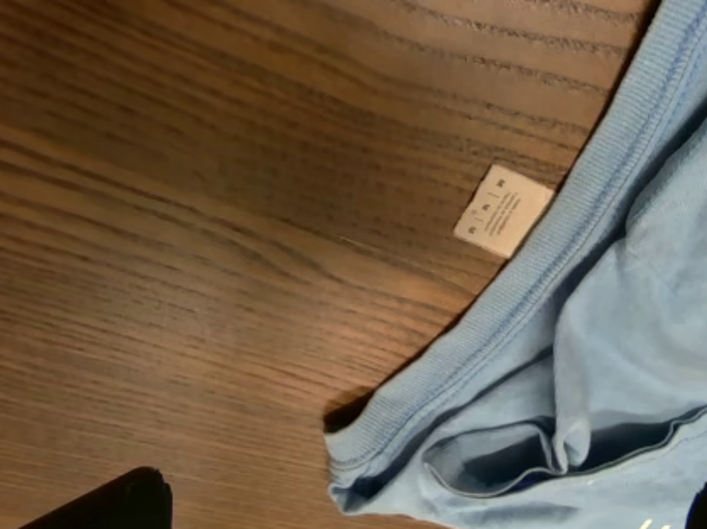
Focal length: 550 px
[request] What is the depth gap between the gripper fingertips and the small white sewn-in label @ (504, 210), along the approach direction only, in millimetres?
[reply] 100mm
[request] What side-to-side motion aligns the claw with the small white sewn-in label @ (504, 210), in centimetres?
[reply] right: 2.3cm
